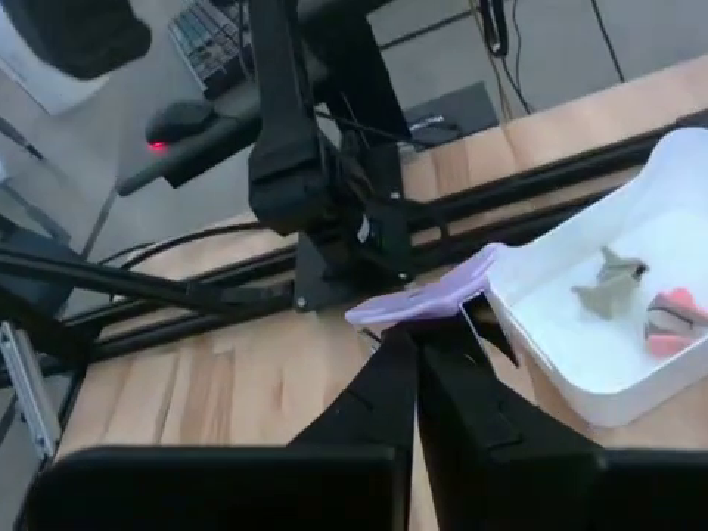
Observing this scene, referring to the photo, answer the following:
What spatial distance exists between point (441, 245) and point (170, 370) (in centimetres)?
32.2

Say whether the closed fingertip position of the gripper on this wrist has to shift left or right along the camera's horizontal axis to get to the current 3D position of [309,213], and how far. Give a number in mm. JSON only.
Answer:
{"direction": "left", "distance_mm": 50}

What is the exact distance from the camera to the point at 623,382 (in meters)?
0.327

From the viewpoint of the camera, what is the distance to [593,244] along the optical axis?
378mm

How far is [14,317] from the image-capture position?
51.8cm

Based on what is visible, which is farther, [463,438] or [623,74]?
[623,74]

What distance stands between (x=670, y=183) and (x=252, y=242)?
43.9cm

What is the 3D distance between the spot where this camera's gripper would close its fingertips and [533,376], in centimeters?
28.9

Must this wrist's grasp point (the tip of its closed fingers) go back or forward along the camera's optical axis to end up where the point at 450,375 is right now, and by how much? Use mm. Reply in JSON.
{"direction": "back", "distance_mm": 28}

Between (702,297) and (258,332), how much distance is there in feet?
1.296

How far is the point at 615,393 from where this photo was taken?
0.858 ft

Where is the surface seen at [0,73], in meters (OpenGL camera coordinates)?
(-2.614, 1.425, -3.604)

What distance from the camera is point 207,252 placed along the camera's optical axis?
622 mm

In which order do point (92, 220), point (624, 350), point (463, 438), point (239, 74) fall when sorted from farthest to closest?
point (92, 220)
point (239, 74)
point (624, 350)
point (463, 438)

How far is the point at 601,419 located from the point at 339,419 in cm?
30.5

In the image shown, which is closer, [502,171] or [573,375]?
[573,375]

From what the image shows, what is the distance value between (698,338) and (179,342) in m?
0.493

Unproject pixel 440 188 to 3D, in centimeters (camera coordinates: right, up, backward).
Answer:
(9.5, 8.5, -52.3)

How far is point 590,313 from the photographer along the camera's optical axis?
36.6 centimetres

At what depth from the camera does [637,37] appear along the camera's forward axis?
1877 millimetres

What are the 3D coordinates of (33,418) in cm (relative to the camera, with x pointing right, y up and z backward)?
(-34.5, -16.4, -52.2)

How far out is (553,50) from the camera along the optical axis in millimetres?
2034

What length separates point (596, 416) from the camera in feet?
0.997

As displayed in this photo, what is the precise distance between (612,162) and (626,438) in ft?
0.827

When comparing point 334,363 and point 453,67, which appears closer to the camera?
point 334,363

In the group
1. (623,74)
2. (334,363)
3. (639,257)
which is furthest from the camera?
(623,74)

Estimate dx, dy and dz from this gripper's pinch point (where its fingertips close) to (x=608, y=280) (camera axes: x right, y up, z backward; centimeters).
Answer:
(17.7, 0.7, -24.4)
